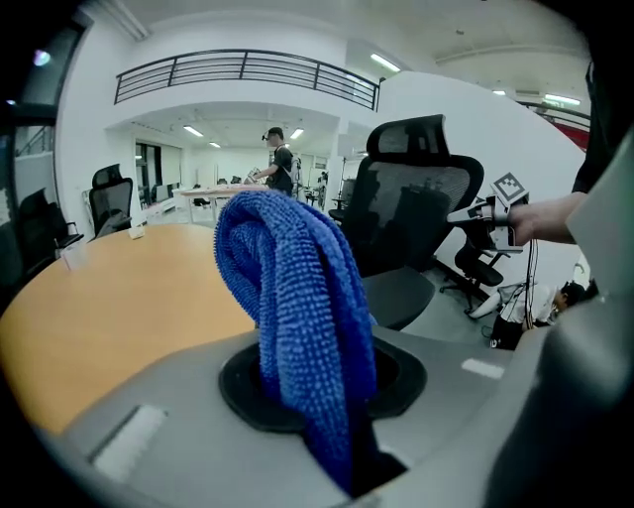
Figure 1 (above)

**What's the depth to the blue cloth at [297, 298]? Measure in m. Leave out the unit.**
0.062

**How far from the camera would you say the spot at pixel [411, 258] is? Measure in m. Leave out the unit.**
0.414

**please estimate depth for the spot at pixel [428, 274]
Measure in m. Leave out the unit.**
1.796

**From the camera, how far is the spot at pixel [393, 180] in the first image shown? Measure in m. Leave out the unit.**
0.498

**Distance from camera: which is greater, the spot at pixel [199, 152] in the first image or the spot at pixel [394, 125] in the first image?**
spot at pixel [199, 152] in the first image

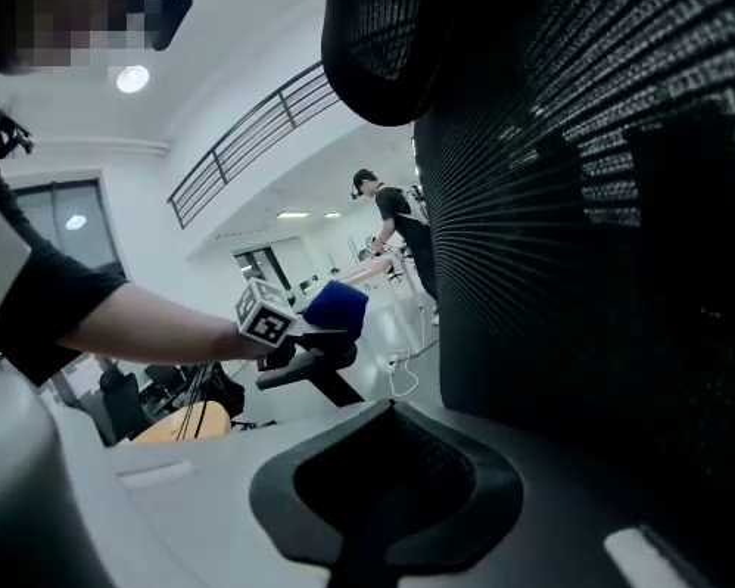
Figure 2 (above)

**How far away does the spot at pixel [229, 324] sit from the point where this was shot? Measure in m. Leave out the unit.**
0.338

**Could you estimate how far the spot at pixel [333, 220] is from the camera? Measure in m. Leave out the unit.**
5.543

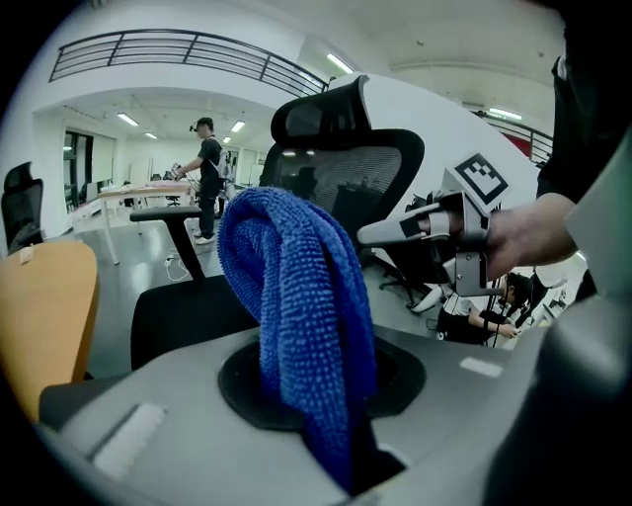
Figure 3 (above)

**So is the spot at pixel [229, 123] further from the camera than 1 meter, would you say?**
Yes

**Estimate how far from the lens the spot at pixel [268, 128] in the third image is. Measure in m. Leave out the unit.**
3.460

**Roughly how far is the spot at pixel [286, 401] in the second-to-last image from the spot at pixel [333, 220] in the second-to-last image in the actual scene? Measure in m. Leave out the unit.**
4.572

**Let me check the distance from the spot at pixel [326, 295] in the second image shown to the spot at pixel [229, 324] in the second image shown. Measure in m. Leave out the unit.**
0.173

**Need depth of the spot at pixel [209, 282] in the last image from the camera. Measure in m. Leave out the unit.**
0.511

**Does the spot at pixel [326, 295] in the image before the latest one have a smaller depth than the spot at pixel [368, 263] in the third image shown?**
Yes

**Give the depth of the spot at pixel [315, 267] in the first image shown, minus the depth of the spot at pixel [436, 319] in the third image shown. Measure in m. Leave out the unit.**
-1.262

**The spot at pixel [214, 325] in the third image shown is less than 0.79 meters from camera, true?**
Yes

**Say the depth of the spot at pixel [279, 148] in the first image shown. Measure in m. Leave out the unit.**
1.597

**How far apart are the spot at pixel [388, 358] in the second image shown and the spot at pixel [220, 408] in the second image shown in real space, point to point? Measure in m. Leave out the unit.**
1.428

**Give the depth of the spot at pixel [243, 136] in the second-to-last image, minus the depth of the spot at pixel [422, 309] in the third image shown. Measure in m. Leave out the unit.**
1.603

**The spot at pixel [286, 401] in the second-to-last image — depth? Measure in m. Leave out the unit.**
2.011

